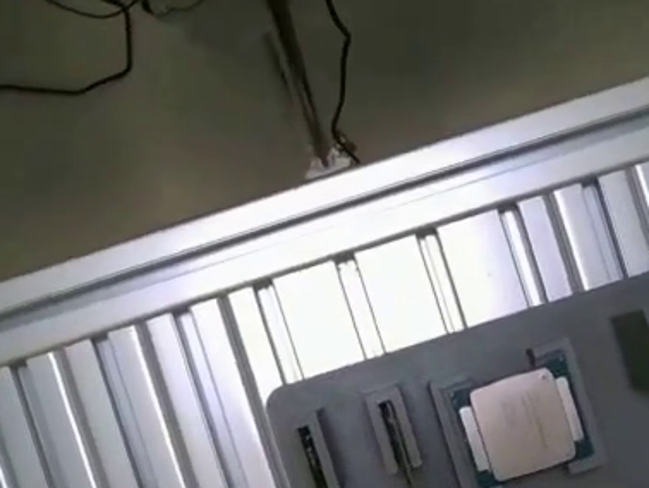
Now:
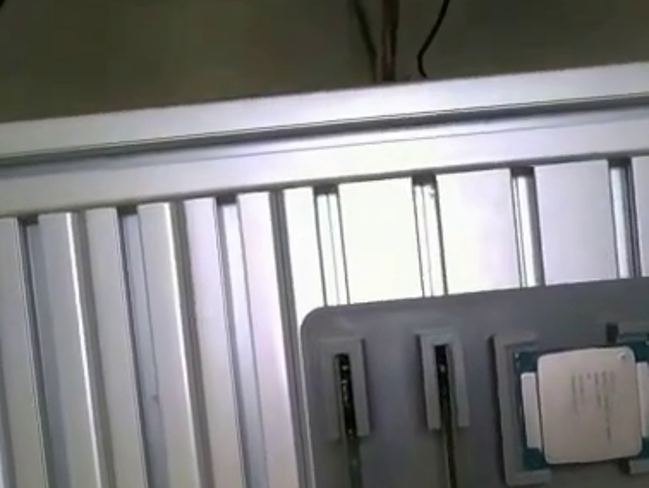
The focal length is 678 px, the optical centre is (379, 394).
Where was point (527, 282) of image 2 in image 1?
[452, 327]
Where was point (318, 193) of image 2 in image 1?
[258, 289]
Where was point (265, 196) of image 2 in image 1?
[213, 303]
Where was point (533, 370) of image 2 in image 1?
[468, 404]
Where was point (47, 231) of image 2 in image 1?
[36, 371]
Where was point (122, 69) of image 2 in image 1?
[75, 169]
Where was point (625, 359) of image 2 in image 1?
[545, 378]
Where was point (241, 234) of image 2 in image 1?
[199, 339]
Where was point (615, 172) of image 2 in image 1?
[506, 216]
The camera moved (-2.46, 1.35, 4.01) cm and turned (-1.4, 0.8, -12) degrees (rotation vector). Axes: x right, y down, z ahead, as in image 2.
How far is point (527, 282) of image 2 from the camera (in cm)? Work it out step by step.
In image 1: (452, 327)
Lens distortion: small
Corrected for the turn = (452, 327) rotated by (1.4, -0.8, 12) degrees = (457, 326)
Disparity in x = 457 - 527 = -70 px
Pixels from centre = 457 - 379 = 78 px
Depth = (focal length * move right - pixels from centre * move ahead) / disparity = (678 * (-2.46) - 78 * 4.01) / (-70) = (-1667.88 - 312.78) / (-70) = -1980.66 / (-70) = 28.3 cm
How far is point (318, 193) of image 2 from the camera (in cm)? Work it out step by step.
In image 1: (258, 289)
Lens distortion: small
Corrected for the turn = (258, 289) rotated by (1.4, -0.8, 12) degrees = (274, 248)
Disparity in y = 248 - 193 = 55 px
Pixels from centre = 248 - 394 = -146 px
Depth = (focal length * move down - pixels from centre * move ahead) / disparity = (678 * 1.35 - (-146) * 4.01) / 55 = (915.3 - (-585.46)) / 55 = 1500.76 / 55 = 27.3 cm
